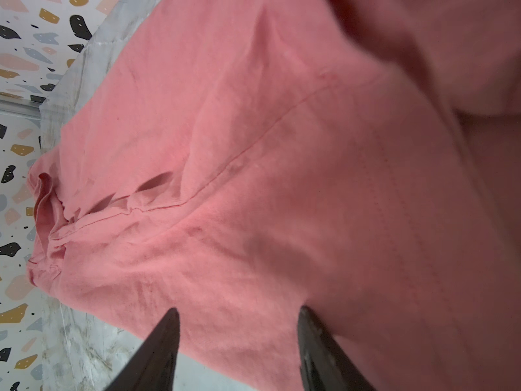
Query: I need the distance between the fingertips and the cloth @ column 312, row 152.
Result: Around 7.3cm.
